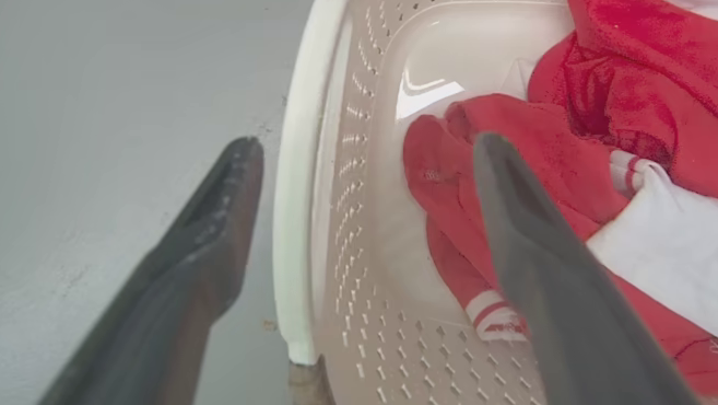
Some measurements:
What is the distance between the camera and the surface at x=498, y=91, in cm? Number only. 30.9
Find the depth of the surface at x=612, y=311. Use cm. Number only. 6.7
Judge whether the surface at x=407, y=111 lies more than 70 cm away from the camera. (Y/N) N
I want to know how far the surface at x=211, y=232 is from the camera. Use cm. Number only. 8.3
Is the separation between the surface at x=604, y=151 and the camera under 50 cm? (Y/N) Y
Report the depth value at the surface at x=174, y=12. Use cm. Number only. 33.6
